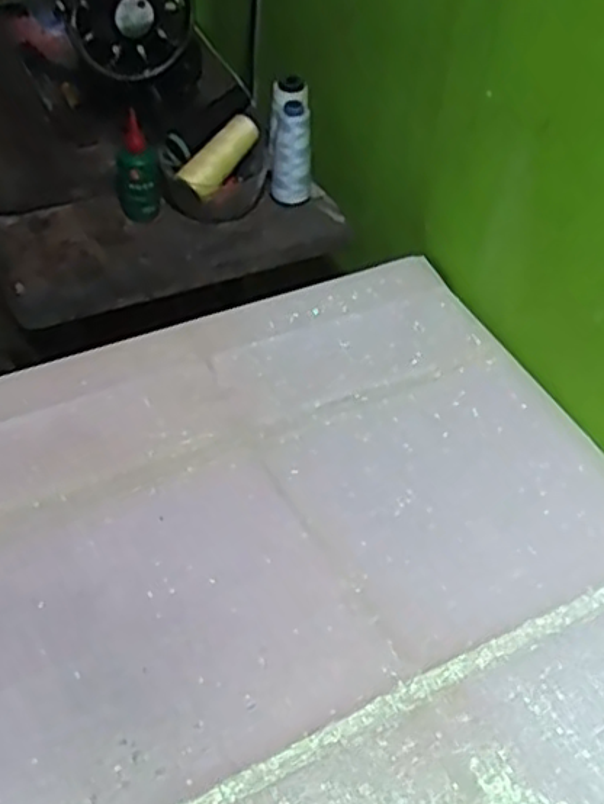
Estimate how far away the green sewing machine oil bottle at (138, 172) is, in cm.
91.7
